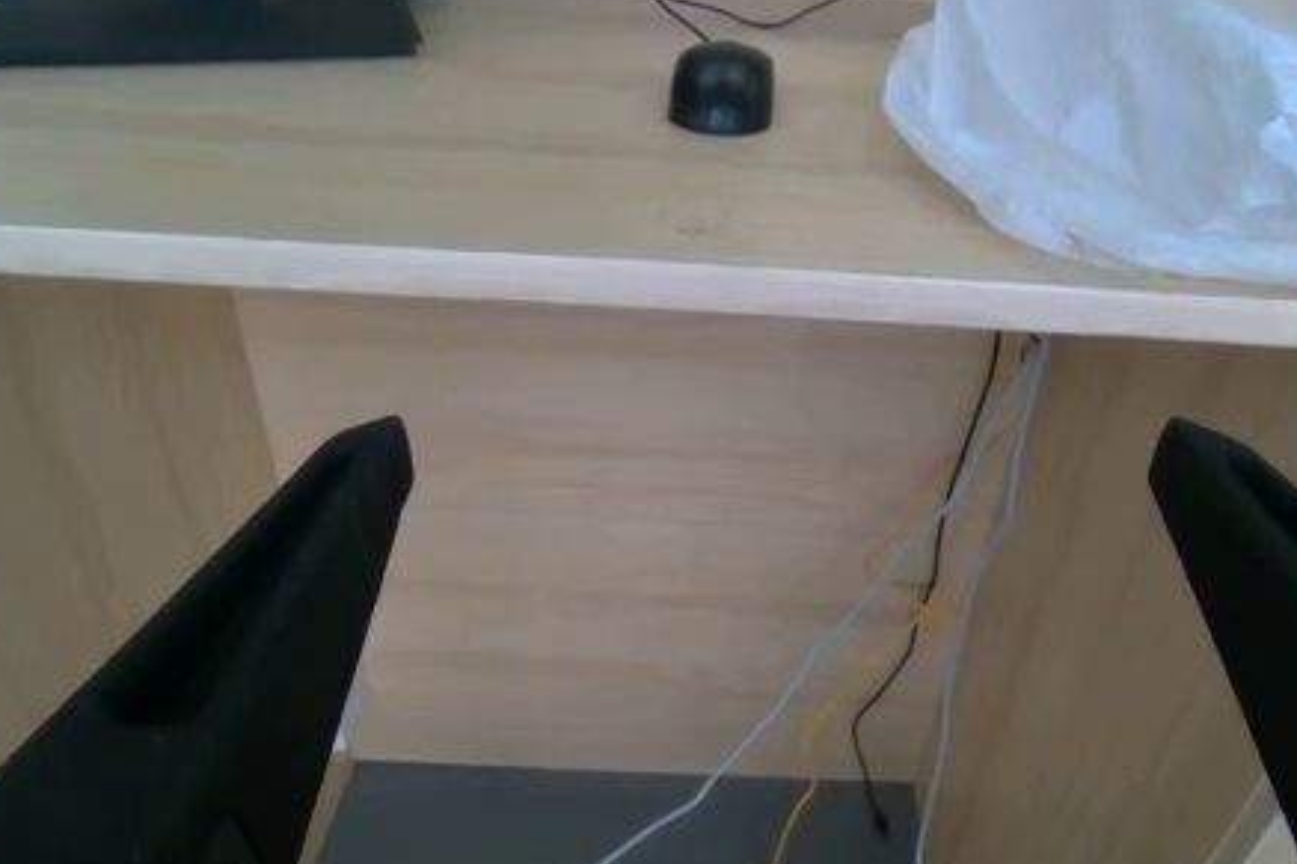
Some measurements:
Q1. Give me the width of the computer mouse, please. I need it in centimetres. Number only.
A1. 5

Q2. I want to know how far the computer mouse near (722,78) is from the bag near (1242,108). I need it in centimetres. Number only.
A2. 25

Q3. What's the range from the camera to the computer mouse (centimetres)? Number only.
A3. 47

